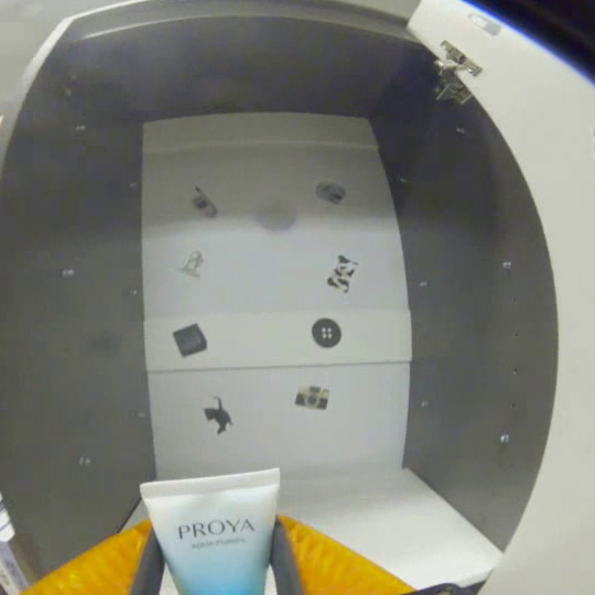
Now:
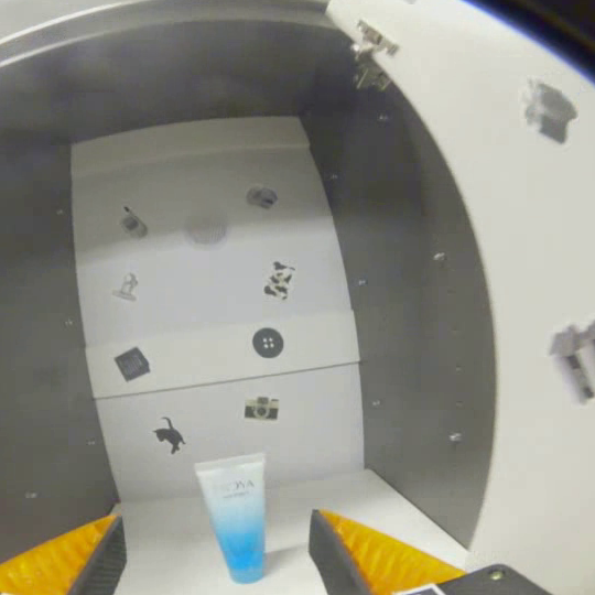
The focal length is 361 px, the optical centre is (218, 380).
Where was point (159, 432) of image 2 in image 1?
[208, 411]
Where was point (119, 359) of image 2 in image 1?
[177, 334]
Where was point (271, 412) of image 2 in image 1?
[321, 402]
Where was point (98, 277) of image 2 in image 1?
[164, 251]
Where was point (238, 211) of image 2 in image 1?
[307, 202]
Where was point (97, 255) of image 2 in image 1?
[164, 230]
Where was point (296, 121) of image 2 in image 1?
[367, 123]
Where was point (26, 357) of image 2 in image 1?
[93, 322]
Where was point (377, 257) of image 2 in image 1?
[442, 260]
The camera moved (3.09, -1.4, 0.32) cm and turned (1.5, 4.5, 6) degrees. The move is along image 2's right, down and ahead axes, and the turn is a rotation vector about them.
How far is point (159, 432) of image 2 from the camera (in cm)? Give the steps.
Same point in image 1: (208, 411)
Lens distortion: too large to triangulate
Depth by eye ≈ 44.9 cm
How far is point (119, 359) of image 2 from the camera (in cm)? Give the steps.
Same point in image 1: (177, 334)
Lens distortion: too large to triangulate
Depth by eye ≈ 43.9 cm
